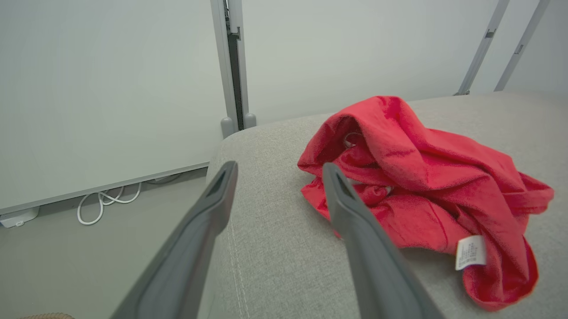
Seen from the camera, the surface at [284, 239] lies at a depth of 0.233 metres.
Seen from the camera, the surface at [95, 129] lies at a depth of 0.586 metres.
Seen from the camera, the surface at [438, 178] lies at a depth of 0.171 metres.
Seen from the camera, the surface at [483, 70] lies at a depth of 0.965 metres.
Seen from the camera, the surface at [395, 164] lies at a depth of 0.174 metres.
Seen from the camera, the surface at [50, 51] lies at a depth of 0.458 metres.
